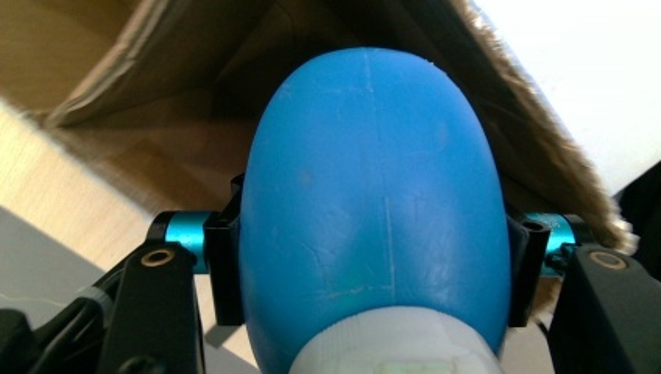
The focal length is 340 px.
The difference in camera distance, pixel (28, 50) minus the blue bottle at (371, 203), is 33mm.
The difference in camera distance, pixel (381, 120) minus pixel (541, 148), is -28mm.
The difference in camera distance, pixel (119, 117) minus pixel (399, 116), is 34mm.
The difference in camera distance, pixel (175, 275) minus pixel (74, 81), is -42mm.
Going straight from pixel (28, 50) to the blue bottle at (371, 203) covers 115mm.
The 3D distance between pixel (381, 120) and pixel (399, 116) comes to 4mm.
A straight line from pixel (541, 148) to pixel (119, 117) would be 133mm long.
